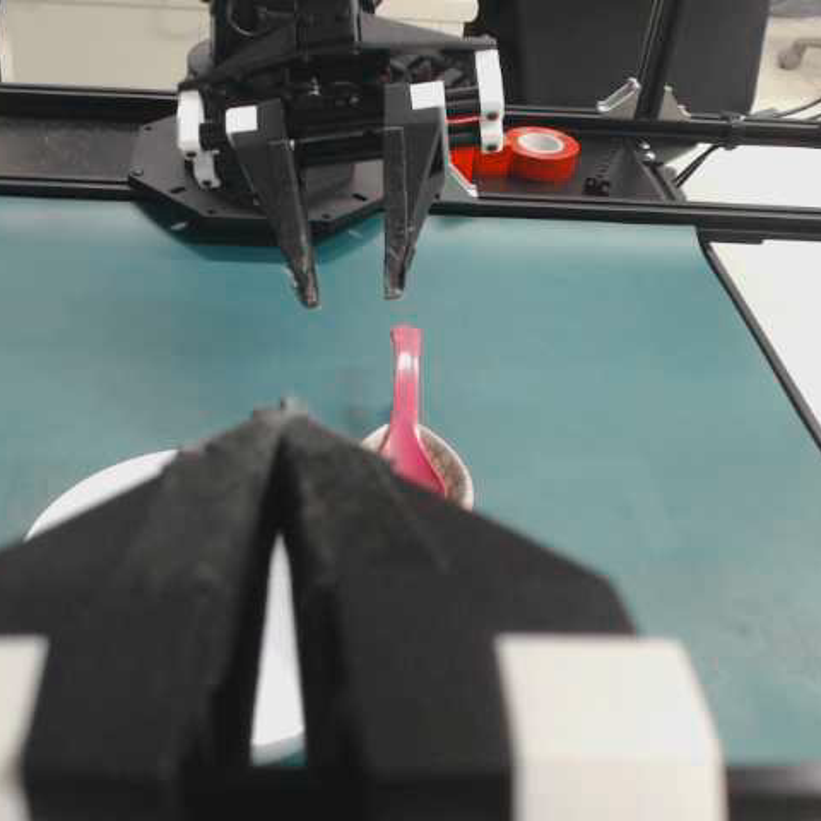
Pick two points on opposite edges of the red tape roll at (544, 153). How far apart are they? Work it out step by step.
Physical size ≈ 5.1 cm
Edge pixels: (512, 154), (578, 154)
Apparent size = 578 - 512 = 66 px
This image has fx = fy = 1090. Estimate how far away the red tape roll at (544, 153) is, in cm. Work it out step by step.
Depth = focal length * physical size / apparent size = 1090 * 5.1 / 66 = 84.2 cm
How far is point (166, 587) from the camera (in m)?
0.07
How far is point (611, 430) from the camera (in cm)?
57.5
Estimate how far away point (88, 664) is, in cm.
6.4
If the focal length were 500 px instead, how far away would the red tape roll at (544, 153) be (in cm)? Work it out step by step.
Depth = focal length * physical size / apparent size = 500 * 5.1 / 66 = 38.6 cm
